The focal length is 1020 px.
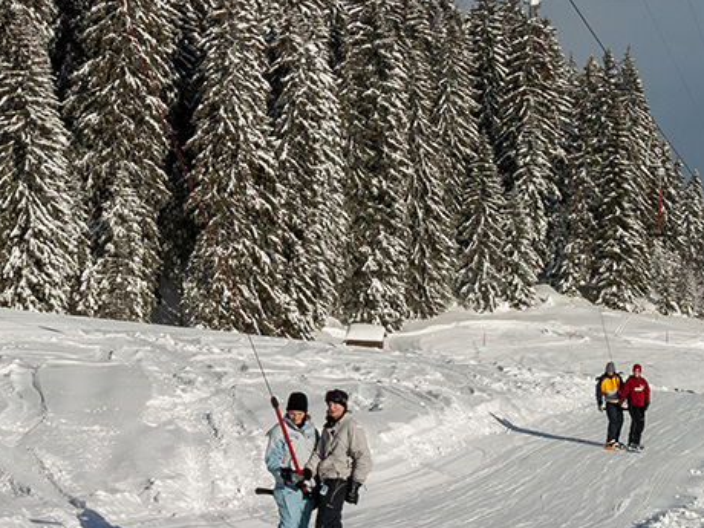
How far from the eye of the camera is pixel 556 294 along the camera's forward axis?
6373 cm

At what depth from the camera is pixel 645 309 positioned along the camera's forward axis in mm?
63056

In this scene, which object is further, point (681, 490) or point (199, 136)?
point (199, 136)

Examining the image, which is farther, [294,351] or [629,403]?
[294,351]

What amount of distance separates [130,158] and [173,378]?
22.9 m

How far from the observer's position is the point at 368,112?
52913 mm

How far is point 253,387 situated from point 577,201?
158ft

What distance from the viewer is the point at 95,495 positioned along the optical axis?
1389cm

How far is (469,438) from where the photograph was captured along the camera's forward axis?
71.3 ft

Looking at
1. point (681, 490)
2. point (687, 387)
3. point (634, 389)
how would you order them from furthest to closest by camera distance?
1. point (687, 387)
2. point (634, 389)
3. point (681, 490)

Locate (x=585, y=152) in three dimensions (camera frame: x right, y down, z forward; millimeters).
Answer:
(15201, -7289, 65724)

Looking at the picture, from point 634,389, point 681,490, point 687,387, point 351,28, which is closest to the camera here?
point 681,490

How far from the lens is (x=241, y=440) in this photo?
16.6 meters

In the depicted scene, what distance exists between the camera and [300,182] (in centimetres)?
4491

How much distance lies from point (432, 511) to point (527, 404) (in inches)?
461

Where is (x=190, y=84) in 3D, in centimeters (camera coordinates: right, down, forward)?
(-732, -814, 4581)

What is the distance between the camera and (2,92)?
128 ft

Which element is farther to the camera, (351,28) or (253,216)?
(351,28)

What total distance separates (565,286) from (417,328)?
14.2m

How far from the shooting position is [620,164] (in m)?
62.3

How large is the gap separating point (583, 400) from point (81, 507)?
2016cm

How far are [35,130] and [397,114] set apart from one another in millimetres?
20526

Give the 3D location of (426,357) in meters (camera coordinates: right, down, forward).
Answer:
(2.46, 3.05, 33.97)
